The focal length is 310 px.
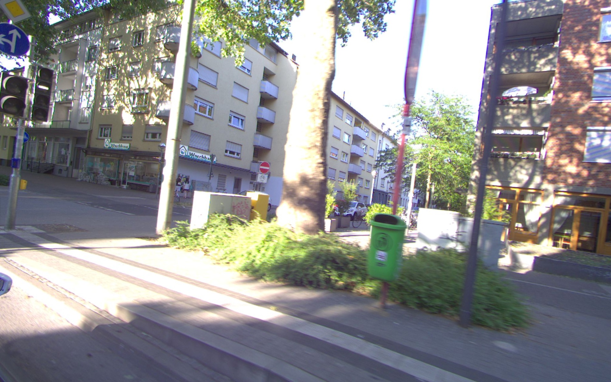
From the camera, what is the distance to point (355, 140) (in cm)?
5078

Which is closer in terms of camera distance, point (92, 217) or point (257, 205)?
point (257, 205)

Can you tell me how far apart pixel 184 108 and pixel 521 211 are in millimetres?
22618

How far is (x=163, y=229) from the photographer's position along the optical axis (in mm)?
7933

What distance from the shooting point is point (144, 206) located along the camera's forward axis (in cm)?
1615

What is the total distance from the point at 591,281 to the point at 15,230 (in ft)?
46.7

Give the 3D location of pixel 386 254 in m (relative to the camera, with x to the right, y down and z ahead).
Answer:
(0.88, 0.59, 3.46)

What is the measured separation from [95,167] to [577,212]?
1524 inches

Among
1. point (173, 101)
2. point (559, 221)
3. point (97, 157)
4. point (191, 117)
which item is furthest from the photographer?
point (97, 157)

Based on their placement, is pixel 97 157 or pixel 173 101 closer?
pixel 173 101

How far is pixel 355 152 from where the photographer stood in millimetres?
47284

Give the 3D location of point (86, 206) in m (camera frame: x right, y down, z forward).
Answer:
(-9.16, 0.26, 13.04)

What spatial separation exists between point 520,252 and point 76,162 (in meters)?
39.0

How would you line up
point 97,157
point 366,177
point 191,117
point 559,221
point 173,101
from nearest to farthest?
point 173,101, point 559,221, point 191,117, point 97,157, point 366,177

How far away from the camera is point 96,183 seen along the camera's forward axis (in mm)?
28458

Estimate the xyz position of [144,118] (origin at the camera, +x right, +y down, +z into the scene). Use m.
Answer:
(-13.82, -6.60, 26.70)

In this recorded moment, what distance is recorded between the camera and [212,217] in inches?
283

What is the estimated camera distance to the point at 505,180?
1800 centimetres

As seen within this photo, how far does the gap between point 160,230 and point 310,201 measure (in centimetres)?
475

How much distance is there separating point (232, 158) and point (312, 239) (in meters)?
27.0

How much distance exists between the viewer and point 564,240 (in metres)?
17.4

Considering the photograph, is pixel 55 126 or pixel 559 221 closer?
pixel 559 221

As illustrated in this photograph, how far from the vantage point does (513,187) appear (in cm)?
1794
